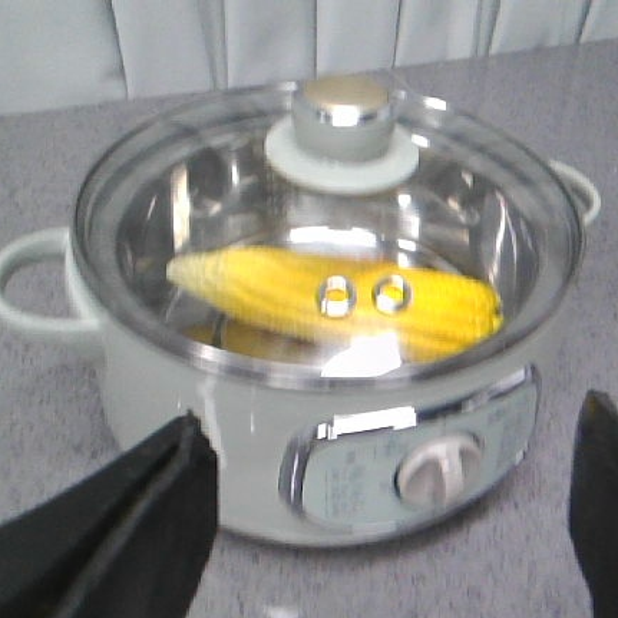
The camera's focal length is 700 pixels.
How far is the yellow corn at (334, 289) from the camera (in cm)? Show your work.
Physical span ≈ 4.6 cm
Edge pixels: (324, 345), (340, 259)
Span in pixels = √((340 - 324)² + (345 - 259)²) = 87 px
Depth = focal length · physical span / span in pixels = 700 · 4.6 / 87 = 37.0 cm
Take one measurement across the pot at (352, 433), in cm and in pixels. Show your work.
Physical span ≈ 25.4 cm
Edge pixels: (165, 115), (506, 472)
Span in pixels = √((506 - 165)² + (472 - 115)²) = 494 px
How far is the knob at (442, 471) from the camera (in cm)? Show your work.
Physical span ≈ 3.8 cm
Edge pixels: (396, 487), (480, 459)
Span in pixels = √((480 - 396)² + (487 - 459)²) = 89 px
Depth = focal length · physical span / span in pixels = 700 · 3.8 / 89 = 29.9 cm
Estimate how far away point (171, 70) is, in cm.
67.1
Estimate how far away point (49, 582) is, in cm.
7.0
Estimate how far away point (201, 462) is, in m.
0.103
